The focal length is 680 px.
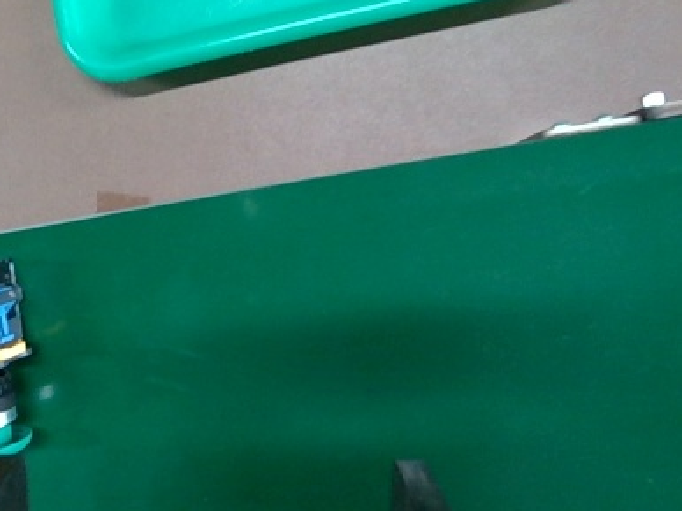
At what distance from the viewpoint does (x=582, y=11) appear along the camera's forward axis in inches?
12.16

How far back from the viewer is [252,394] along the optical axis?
10.44 inches

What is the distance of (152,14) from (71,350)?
0.169 metres

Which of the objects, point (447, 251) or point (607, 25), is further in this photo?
point (607, 25)

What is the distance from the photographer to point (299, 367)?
0.263 metres

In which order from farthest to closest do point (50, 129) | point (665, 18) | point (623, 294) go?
point (50, 129)
point (665, 18)
point (623, 294)

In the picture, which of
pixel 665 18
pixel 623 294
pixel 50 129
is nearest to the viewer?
pixel 623 294

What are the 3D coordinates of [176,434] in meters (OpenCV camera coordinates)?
(-0.066, 0.072, 0.269)

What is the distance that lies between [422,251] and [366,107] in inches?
3.78

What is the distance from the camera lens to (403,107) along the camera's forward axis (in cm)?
31.9

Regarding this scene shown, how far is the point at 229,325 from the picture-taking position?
0.864ft

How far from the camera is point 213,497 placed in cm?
27.0

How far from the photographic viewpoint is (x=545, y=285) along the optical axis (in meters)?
0.252

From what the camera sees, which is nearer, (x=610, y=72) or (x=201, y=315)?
(x=201, y=315)

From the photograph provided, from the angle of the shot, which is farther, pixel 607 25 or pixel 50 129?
pixel 50 129

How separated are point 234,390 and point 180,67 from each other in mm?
148

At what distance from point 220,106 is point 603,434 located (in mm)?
216

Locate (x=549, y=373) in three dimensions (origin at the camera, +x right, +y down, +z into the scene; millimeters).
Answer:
(74, 42, 255)

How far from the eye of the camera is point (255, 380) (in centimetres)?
26.5

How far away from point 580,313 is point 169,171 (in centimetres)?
19.7

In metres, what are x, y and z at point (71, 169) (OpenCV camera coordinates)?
(-0.139, -0.044, 0.336)

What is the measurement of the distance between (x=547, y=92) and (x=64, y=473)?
0.876ft

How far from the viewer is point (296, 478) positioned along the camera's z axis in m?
0.266
